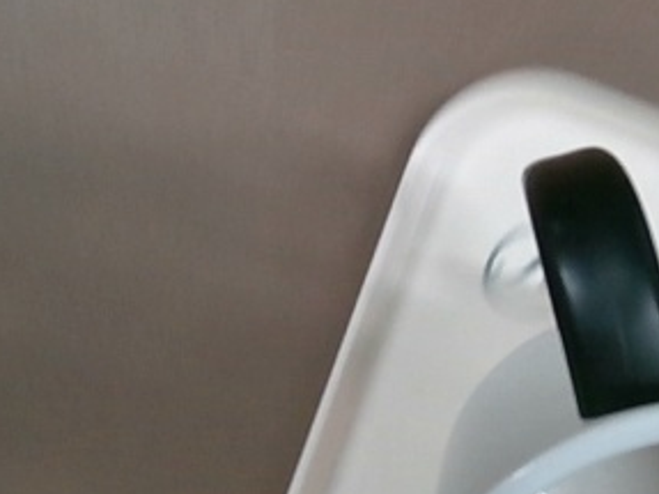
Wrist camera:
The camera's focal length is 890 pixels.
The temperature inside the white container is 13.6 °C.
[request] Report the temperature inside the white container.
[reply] 13.6 °C
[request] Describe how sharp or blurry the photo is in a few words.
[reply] Soft and somewhat blurry
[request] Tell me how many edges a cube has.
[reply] A cube has twelve edges.
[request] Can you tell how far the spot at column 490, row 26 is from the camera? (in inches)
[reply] 9.8 inches or so.
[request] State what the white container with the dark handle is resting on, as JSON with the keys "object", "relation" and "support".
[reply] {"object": "white container", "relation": "on", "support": "tray"}
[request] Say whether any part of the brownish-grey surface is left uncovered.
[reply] Yes, a large area of the brownish-grey surface is uncovered.
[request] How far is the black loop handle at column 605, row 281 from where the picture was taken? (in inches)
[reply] Estimated at 4.2 inches.
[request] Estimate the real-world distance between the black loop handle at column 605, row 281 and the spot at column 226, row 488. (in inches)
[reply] I'd say 7.4 inches.
